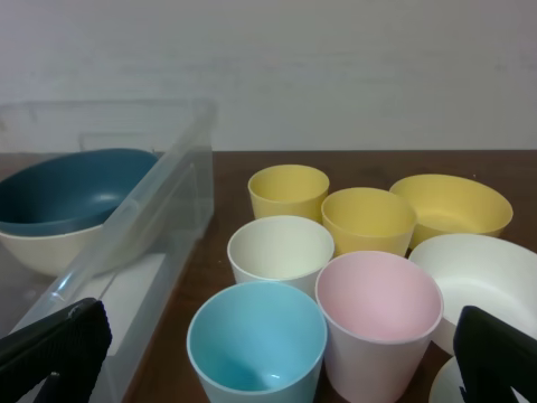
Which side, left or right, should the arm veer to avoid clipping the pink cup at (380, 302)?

Left

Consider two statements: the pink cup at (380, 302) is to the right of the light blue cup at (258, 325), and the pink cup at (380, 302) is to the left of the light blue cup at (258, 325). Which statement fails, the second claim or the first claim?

The second claim

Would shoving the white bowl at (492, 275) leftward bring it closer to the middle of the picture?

Yes

